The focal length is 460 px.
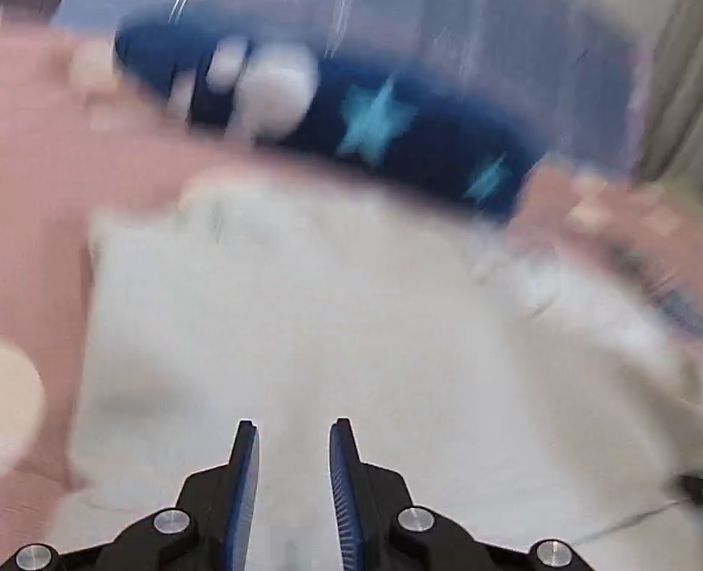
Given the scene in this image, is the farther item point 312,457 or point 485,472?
point 485,472

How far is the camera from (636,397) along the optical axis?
0.27 m

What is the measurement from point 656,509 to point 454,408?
15.3 centimetres

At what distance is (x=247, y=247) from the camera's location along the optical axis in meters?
0.23

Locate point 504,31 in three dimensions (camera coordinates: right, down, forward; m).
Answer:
(0.372, -0.594, 0.911)

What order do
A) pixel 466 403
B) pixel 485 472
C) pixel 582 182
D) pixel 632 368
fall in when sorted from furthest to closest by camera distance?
pixel 582 182 → pixel 632 368 → pixel 466 403 → pixel 485 472

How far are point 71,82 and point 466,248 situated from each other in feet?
1.45

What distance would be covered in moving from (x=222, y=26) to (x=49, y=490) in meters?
0.35

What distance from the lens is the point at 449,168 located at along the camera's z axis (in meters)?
0.32

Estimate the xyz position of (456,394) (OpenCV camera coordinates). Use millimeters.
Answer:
(51, 51, 210)

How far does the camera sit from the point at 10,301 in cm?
16.0

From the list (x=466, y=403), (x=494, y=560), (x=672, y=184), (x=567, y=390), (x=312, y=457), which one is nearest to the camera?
(x=494, y=560)

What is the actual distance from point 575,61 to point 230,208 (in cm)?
112.8

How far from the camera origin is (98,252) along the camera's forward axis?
0.609ft

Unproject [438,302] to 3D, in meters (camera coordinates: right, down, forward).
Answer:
(0.049, 0.009, 0.255)

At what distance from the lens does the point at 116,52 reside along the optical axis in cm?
31.7

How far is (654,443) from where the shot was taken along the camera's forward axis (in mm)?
245

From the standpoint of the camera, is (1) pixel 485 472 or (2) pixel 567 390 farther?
(2) pixel 567 390

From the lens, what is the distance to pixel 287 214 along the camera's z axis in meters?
0.27

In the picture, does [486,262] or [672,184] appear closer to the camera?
[486,262]

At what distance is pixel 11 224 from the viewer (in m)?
0.20

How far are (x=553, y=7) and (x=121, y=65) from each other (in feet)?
3.59

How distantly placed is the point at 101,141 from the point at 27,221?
11.3cm
